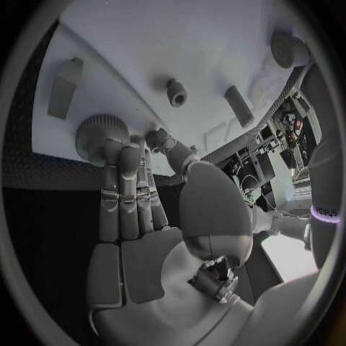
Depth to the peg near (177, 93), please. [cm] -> The depth is 5.4 centimetres.
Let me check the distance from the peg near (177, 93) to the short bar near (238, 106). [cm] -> They're about 7.3 centimetres apart.
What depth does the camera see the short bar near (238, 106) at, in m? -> 0.078 metres, roughly.
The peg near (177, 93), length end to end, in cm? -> I'd say 1.8 centimetres.
